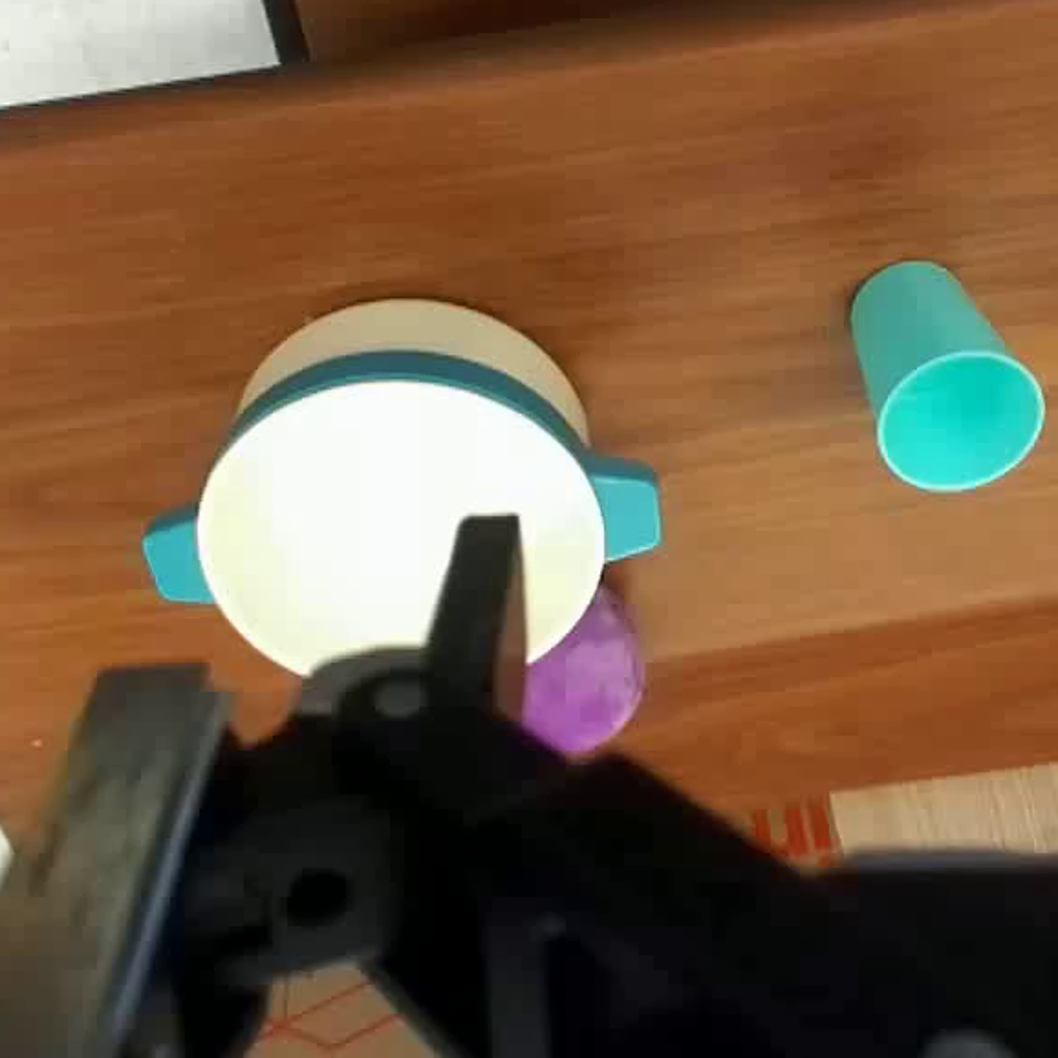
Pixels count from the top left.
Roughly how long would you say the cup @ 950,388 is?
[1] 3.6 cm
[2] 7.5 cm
[2]
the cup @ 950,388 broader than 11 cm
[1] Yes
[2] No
[2]
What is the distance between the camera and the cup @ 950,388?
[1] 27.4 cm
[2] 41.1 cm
[2]
